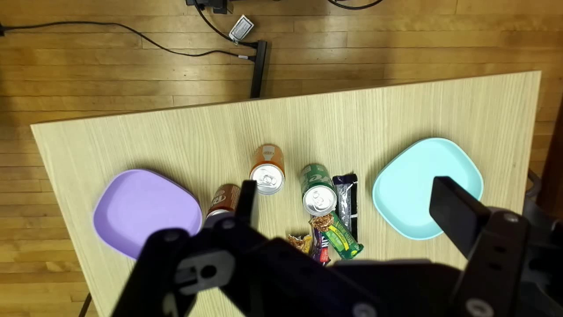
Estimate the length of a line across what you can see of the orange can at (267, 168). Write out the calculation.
Physical size ≈ 5.1 cm
Edges: (251, 170), (283, 168)
Size in pixels = √((283 - 251)² + (170 - 168)²) = 32 px
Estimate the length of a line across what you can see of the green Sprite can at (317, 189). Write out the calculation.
Physical size ≈ 5.0 cm
Edges: (302, 192), (333, 187)
Size in pixels = √((333 - 302)² + (192 - 187)²) = 31 px
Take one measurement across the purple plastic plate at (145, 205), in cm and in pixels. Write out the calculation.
Physical size ≈ 17.5 cm
Edges: (125, 254), (169, 180)
Size in pixels = √((169 - 125)² + (254 - 180)²) = 86 px
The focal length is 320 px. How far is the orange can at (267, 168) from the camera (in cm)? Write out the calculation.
Depth = focal length × physical size / size in pixels = 320 × 5.1 / 32 = 51.0 cm
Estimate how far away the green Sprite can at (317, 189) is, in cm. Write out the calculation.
Depth = focal length × physical size / size in pixels = 320 × 5.0 / 31 = 51.6 cm
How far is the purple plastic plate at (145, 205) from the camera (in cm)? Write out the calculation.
Depth = focal length × physical size / size in pixels = 320 × 17.5 / 86 = 65.1 cm
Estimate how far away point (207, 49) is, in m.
1.226
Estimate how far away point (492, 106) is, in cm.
58.2
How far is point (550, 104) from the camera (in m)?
1.323
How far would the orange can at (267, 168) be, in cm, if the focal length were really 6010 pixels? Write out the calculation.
Depth = focal length × physical size / size in pixels = 6010 × 5.1 / 32 = 957.8 cm
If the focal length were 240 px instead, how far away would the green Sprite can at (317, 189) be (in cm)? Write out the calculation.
Depth = focal length × physical size / size in pixels = 240 × 5.0 / 31 = 38.7 cm
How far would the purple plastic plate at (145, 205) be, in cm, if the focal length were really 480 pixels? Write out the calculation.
Depth = focal length × physical size / size in pixels = 480 × 17.5 / 86 = 97.7 cm
